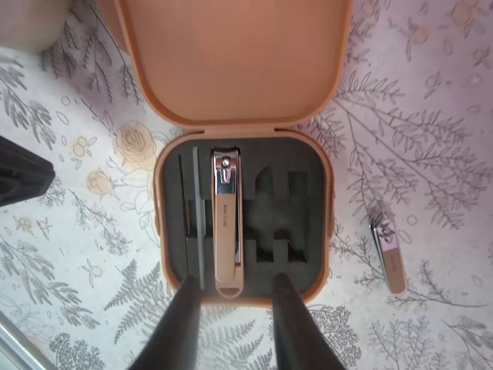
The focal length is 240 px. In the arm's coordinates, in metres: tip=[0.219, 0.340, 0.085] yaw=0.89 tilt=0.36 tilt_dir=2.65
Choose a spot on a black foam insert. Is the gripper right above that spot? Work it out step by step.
Black foam insert: at (283, 172)
Spot straight below the gripper: (243, 228)
Error right in the image ≈ 0.025 m
Error up in the image ≈ 0.034 m
Image right, in the arm's axes = (cos(yaw), sin(yaw)) = (cos(0.89), sin(0.89)) = (0.629, 0.777)
Image up, in the arm's axes = (-sin(yaw), cos(yaw)) = (-0.777, 0.629)
Move = error right × image right + error up × image up = 0.025 × (0.629, 0.777) + 0.034 × (-0.777, 0.629) = (-0.011, 0.041) m
New position = tip + move = (0.219, 0.340) + (-0.011, 0.041) = (0.208, 0.381) m
Distance to move = √((-0.011)² + 0.041²) = 0.042 m
Lined up (within 0.02 m)? 0.042 ≥ 0.02, so no
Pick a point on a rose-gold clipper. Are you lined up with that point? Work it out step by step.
Rose-gold clipper: at (227, 223)
Spot straight below the gripper: (243, 228)
Error right in the image ≈ -0.009 m
Error up in the image ≈ 0.003 m
Image right, in the arm's axes = (cos(yaw), sin(yaw)) = (cos(0.89), sin(0.89)) = (0.629, 0.777)
Image up, in the arm's axes = (-sin(yaw), cos(yaw)) = (-0.777, 0.629)
Move = error right × image right + error up × image up = -0.009 × (0.629, 0.777) + 0.003 × (-0.777, 0.629) = (-0.008, -0.005) m
New position = tip + move = (0.219, 0.340) + (-0.008, -0.005) = (0.211, 0.335) m
Distance to move = √((-0.008)² + (-0.005)²) = 0.009 m
Lined up (within 0.02 m)? 0.009 < 0.02, so yes
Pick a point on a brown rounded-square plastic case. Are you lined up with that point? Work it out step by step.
Brown rounded-square plastic case: at (235, 16)
Spot straight below the gripper: (243, 228)
Error right in the image ≈ -0.003 m
Error up in the image ≈ 0.111 m
Image right, in the arm's axes = (cos(yaw), sin(yaw)) = (cos(0.89), sin(0.89)) = (0.629, 0.777)
Image up, in the arm's axes = (-sin(yaw), cos(yaw)) = (-0.777, 0.629)
Move = error right × image right + error up × image up = -0.003 × (0.629, 0.777) + 0.111 × (-0.777, 0.629) = (-0.088, 0.067) m
New position = tip + move = (0.219, 0.340) + (-0.088, 0.067) = (0.131, 0.407) m
Distance to move = √((-0.088)² + 0.067²) = 0.111 m
Lined up (within 0.02 m)? 0.111 ≥ 0.02, so no
